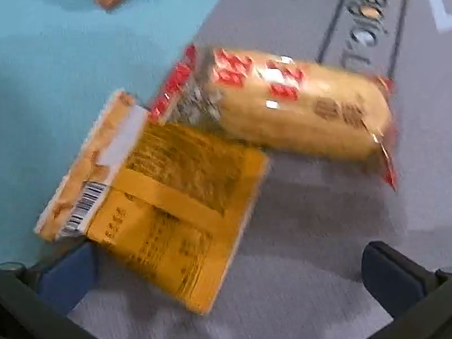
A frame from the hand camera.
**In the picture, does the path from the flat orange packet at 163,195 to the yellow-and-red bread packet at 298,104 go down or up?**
up

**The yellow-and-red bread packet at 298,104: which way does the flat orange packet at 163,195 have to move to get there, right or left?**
right

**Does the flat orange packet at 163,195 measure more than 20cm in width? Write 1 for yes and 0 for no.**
0

